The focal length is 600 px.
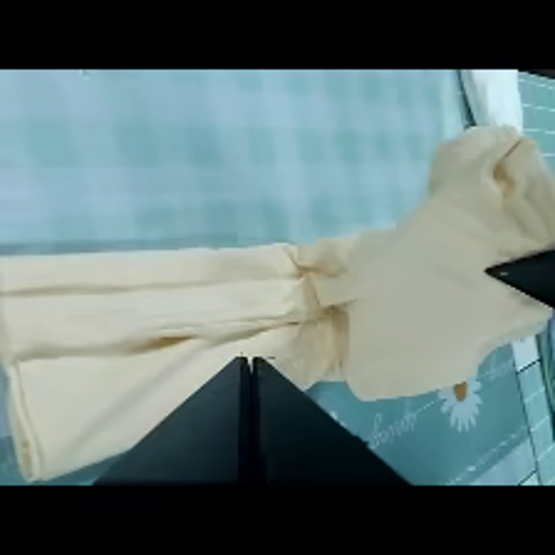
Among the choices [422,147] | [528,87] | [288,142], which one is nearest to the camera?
[288,142]

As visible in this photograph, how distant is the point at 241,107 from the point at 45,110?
210 mm

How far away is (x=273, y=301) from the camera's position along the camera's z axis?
21.32 inches

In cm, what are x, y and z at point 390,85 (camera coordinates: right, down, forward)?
(17.6, -26.9, 79.3)

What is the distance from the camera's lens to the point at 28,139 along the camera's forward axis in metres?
0.448

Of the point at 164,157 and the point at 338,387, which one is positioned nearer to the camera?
the point at 164,157

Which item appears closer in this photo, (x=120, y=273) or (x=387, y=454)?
(x=120, y=273)

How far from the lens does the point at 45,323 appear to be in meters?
0.429

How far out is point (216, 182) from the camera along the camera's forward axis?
0.570m

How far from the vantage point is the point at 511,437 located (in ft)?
2.972

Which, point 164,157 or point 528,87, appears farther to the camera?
point 528,87

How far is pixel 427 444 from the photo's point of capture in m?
0.758

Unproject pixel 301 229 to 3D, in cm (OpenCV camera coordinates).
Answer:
(4.6, -6.3, 64.4)

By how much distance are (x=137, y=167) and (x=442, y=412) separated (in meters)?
0.521

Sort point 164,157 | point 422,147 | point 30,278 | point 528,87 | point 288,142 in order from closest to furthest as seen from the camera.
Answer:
point 30,278, point 164,157, point 288,142, point 422,147, point 528,87

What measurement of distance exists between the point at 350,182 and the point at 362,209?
0.122 ft

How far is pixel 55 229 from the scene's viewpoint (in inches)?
17.98

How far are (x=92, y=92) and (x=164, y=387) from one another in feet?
0.815

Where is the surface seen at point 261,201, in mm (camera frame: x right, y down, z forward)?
(3, -87, 608)

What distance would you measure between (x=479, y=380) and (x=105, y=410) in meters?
0.609

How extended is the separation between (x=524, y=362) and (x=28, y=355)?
806 mm

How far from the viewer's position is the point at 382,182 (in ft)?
2.485

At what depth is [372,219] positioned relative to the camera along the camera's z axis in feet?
2.408
